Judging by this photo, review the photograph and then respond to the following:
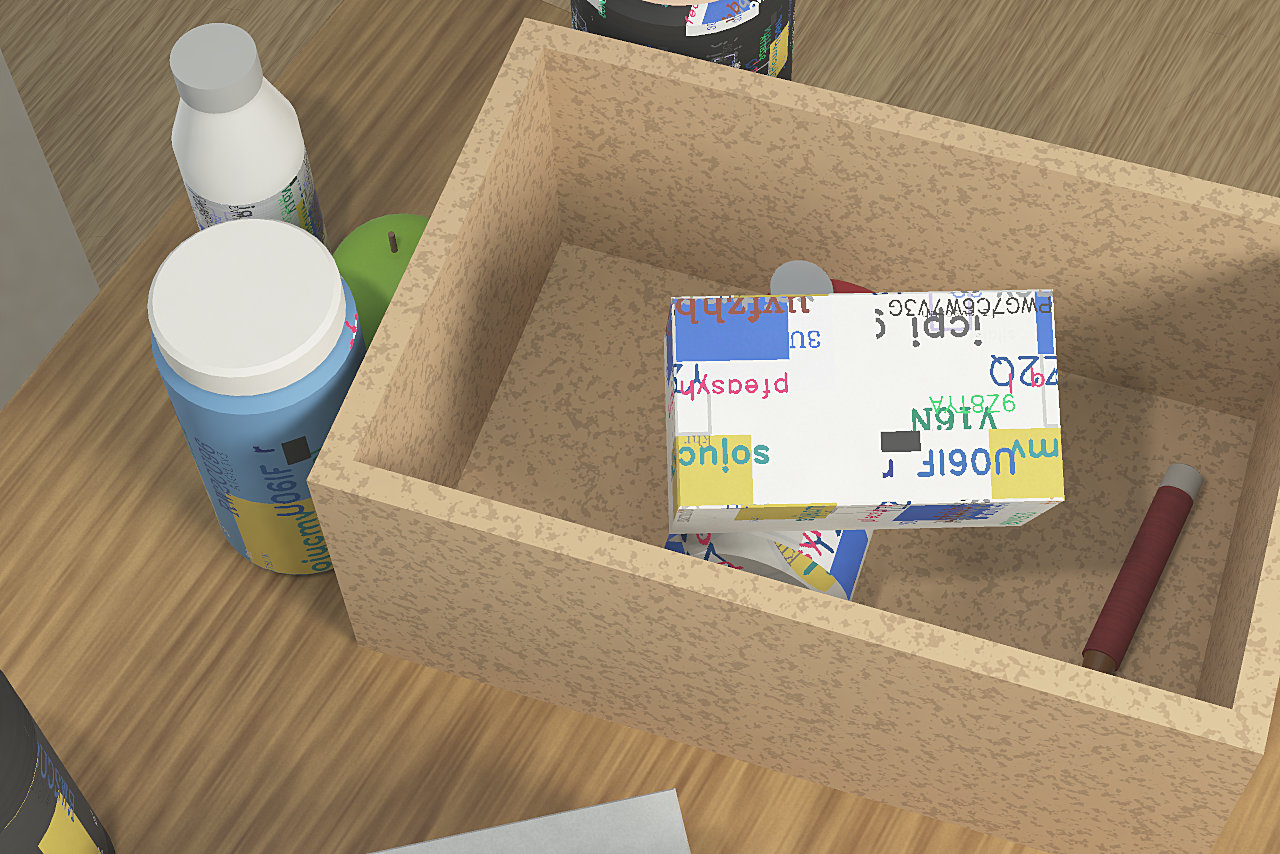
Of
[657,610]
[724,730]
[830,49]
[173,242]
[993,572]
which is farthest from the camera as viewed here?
[830,49]

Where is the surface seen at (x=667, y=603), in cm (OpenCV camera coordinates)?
(0.8, 5.4, 67.9)

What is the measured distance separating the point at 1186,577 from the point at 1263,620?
0.14 metres

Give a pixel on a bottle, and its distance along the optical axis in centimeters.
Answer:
[238,135], 77.2 centimeters

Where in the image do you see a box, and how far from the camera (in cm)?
[861,411], 67.2 cm

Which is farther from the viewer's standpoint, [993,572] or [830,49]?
[830,49]

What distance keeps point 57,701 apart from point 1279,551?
42.3cm

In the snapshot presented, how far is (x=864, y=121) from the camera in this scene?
758mm

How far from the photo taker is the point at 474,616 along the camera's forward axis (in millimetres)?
736

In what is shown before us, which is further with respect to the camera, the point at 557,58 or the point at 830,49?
the point at 830,49

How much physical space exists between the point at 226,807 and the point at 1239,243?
1.303ft

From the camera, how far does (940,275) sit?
0.81 m

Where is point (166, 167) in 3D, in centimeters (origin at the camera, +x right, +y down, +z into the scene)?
(-40.8, -22.4, 189.6)

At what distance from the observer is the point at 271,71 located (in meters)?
1.95

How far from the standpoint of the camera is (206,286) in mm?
707

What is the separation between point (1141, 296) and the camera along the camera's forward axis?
0.79 meters

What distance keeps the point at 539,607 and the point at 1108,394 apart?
0.25m

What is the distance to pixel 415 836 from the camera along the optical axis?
754 mm

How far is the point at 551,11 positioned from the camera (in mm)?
946
